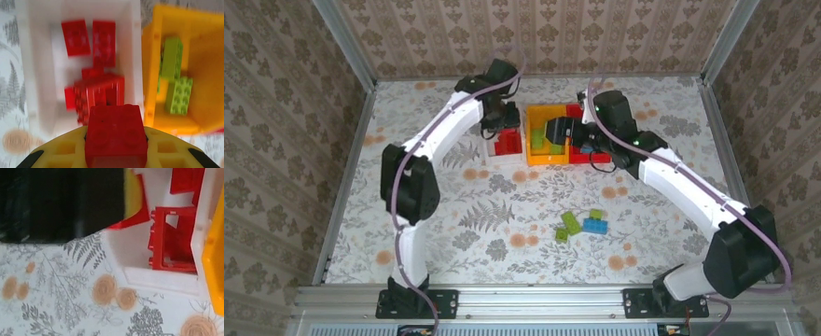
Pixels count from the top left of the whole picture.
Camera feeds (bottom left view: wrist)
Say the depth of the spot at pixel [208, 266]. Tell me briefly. The spot at pixel [208, 266] lies at roughly 0.260 meters from the camera.
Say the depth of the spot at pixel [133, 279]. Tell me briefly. The spot at pixel [133, 279] lies at roughly 0.354 meters from the camera.
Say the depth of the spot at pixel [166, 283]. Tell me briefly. The spot at pixel [166, 283] lies at roughly 0.324 meters from the camera.
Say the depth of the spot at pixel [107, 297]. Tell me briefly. The spot at pixel [107, 297] lies at roughly 0.423 meters from the camera.
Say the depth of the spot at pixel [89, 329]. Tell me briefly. The spot at pixel [89, 329] lies at roughly 0.426 meters from the camera.
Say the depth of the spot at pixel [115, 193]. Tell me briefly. The spot at pixel [115, 193] lies at roughly 0.208 meters from the camera.
